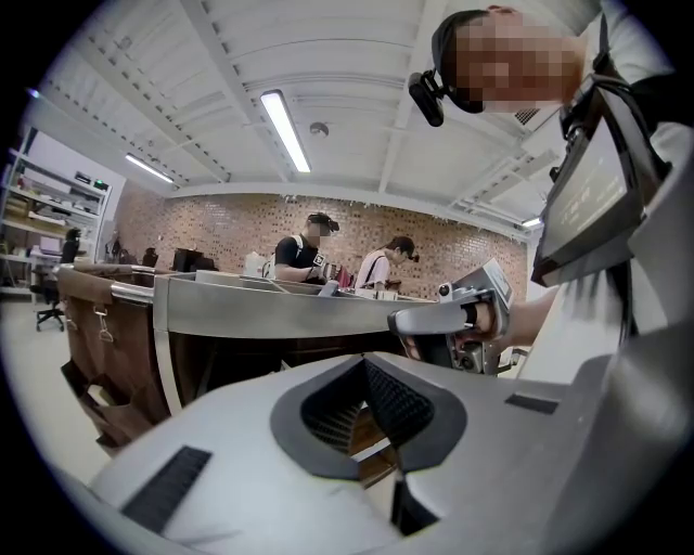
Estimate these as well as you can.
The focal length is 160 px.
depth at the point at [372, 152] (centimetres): 185.4
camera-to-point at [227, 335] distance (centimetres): 19.9
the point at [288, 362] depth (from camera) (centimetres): 57.4
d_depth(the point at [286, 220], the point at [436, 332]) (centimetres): 226.8
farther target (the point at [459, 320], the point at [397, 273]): point at [397, 273]
